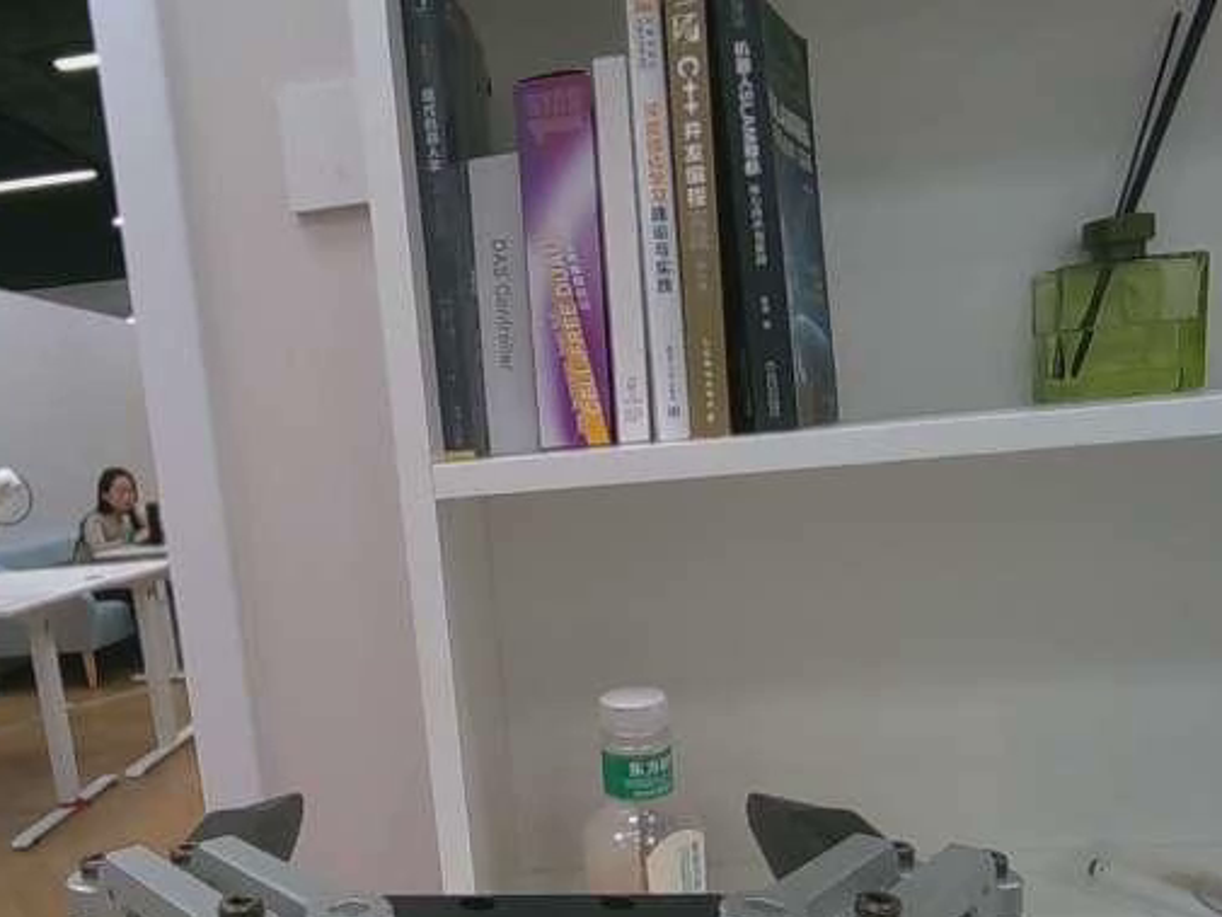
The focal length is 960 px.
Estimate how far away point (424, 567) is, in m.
0.497
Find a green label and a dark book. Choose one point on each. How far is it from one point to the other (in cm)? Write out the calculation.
Green label: at (632, 775), depth ≈ 53.3 cm
Dark book: at (451, 83), depth ≈ 51.6 cm
Offset in the image plane ≈ 39.2 cm
Depth offset = 53.3 − 51.6 = 1.7 cm
Straight-line distance = √(offset in the image plane² + depth offset²) = √(39.2² + 1.7²) = 39.2 cm
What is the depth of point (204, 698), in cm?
78.5
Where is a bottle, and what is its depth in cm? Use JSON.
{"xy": [644, 840], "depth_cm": 53.2}
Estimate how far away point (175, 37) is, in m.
0.701
